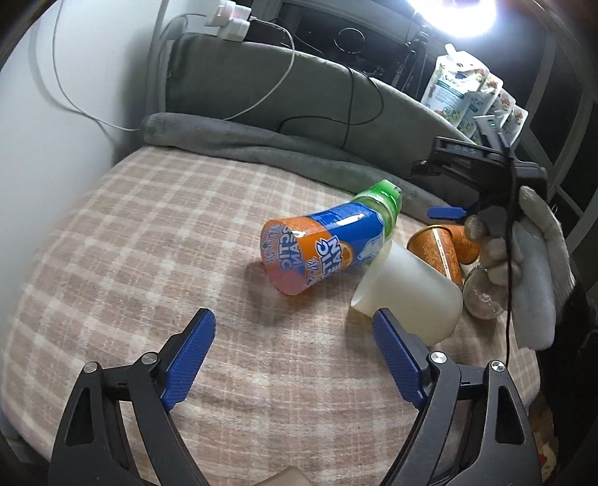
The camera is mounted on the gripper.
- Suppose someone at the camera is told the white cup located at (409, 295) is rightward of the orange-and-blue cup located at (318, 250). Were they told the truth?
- Yes.
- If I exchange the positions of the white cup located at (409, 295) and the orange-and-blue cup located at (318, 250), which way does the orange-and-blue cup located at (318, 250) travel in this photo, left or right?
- Right.
